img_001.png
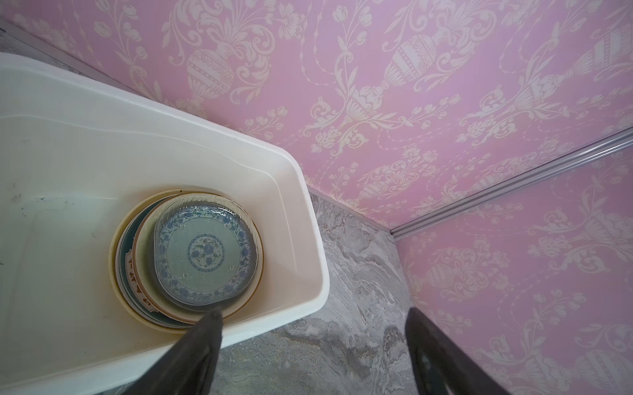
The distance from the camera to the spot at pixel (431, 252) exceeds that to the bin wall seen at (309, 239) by 55 centimeters.
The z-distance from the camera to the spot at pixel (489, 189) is 79 centimeters.
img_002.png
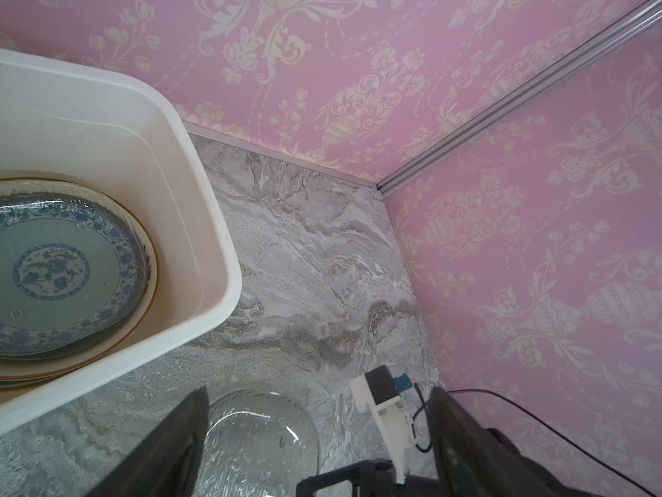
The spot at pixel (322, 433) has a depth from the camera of 46 centimeters.
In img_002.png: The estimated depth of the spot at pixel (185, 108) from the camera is 48 centimeters.
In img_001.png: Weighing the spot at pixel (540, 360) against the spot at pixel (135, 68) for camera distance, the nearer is the spot at pixel (135, 68).
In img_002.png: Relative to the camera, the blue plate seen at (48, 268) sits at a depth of 26 centimeters.
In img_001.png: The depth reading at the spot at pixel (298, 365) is 41 centimeters.
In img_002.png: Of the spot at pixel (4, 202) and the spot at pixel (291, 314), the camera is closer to the spot at pixel (4, 202).
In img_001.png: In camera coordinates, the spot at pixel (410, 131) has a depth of 57 centimeters.
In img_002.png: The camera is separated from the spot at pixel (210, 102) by 49 centimeters.
